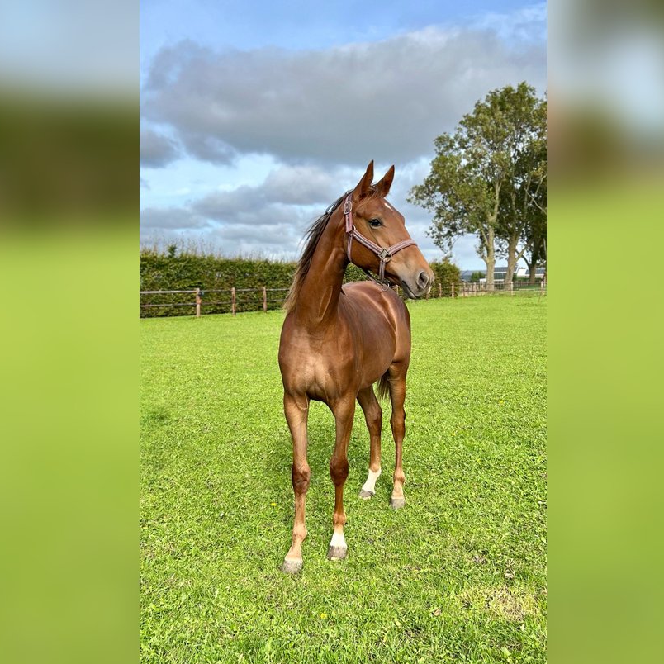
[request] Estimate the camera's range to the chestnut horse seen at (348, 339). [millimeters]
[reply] Along the camera's viewing axis, the chestnut horse seen at (348, 339) is 2737 mm out.
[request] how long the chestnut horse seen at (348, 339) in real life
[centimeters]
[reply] A ruler laid along the chestnut horse seen at (348, 339) would read about 185.0 cm.
